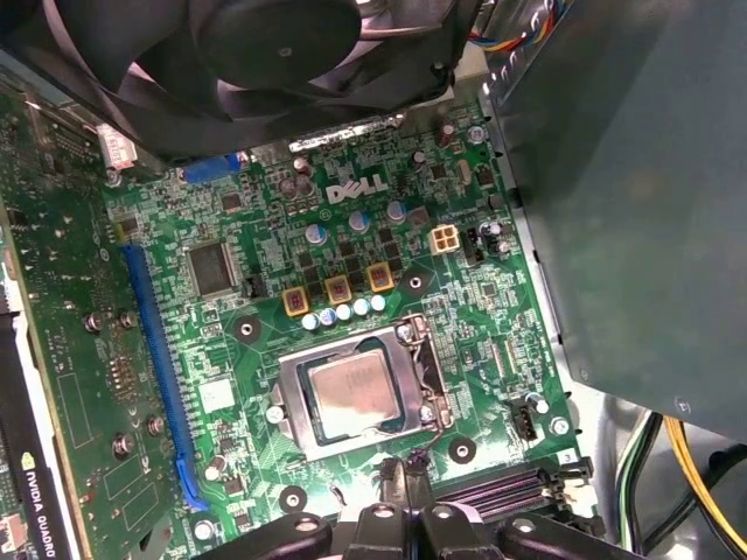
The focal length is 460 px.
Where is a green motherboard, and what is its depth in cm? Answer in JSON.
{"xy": [341, 280], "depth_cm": 19.1}
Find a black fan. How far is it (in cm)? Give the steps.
Position in the image: (195, 76)
Edges: (51, 78), (449, 78)
Apparent size = 449 - 51 = 398 px
Physical size ~ 10.2 cm
Depth = focal length * physical size / apparent size = 460 * 10.2 / 398 = 11.8 cm
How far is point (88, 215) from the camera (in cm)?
16.6
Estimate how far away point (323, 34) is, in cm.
10.2
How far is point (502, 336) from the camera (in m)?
0.200
